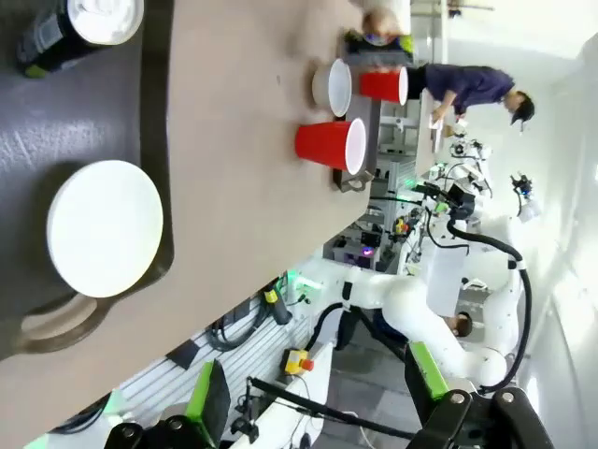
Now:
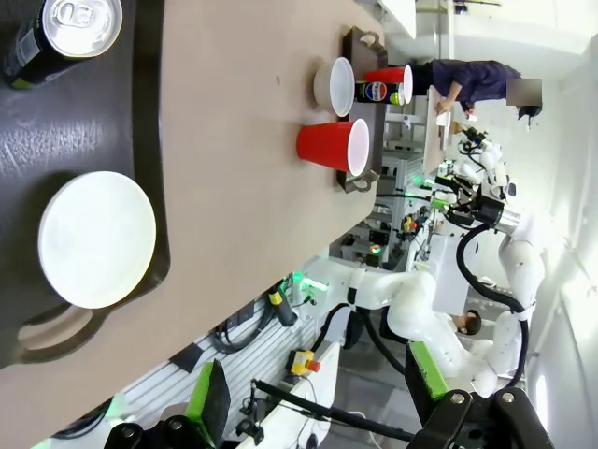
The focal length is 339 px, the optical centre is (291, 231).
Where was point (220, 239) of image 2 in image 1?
[221, 235]
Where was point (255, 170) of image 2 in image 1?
[255, 167]
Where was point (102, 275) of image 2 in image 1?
[109, 264]
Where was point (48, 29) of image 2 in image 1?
[72, 14]
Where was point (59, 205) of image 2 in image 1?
[70, 192]
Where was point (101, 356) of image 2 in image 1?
[103, 349]
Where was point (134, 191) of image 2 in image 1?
[142, 181]
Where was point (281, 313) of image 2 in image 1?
[276, 312]
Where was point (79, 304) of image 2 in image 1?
[86, 293]
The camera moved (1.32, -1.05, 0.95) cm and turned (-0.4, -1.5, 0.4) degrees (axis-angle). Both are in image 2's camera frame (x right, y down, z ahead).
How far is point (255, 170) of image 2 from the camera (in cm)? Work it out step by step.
Same point in image 1: (255, 167)
Lens distortion: small
Corrected for the turn = (255, 167) rotated by (0.4, 1.5, -0.4) degrees = (263, 165)
Shift in x = 263 − 255 = 8 px, too small to triangulate
Depth ≈ 59.0 cm
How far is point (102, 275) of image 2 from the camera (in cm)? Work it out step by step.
Same point in image 1: (109, 264)
Lens distortion: too large to triangulate
Depth ≈ 27.5 cm
